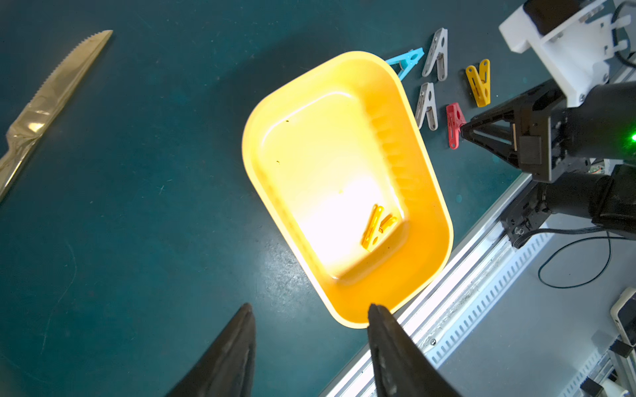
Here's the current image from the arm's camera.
To line up the gripper with the light blue clothespin at [407, 60], which way, left or right, should the light blue clothespin at [407, 60] be moved in the camera's view? left
The yellow clothespin at [480, 80] would end up on which side, right or left, if the picture were turned through 360°? right
Panning which way, right or left, would carry the yellow clothespin at [480, 80] out of view before it ever reaches the centre? left
